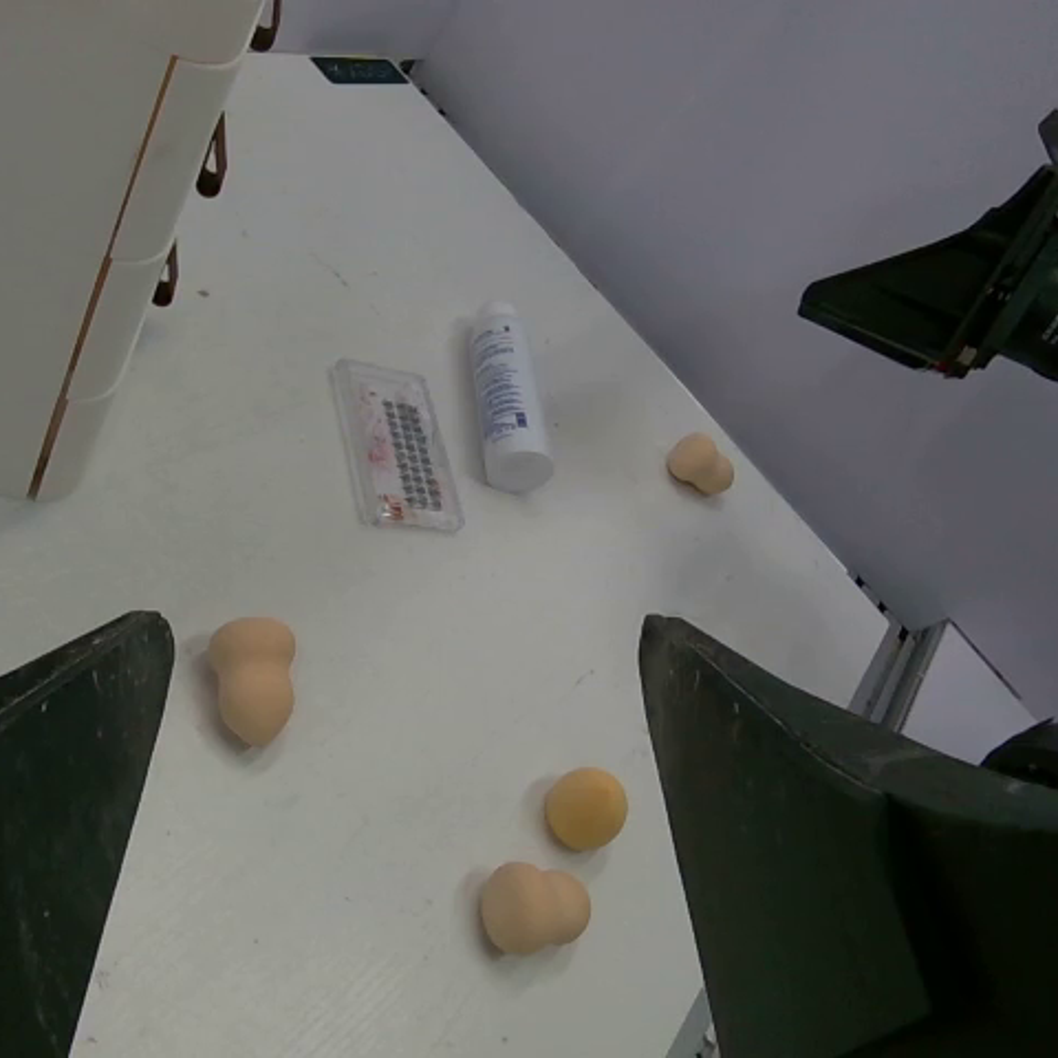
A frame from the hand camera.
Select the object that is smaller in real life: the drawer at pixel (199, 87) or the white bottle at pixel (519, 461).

the drawer

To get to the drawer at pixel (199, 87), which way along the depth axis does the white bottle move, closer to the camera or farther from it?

closer

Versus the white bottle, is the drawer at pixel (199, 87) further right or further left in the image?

left

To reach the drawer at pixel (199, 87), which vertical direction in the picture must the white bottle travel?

up

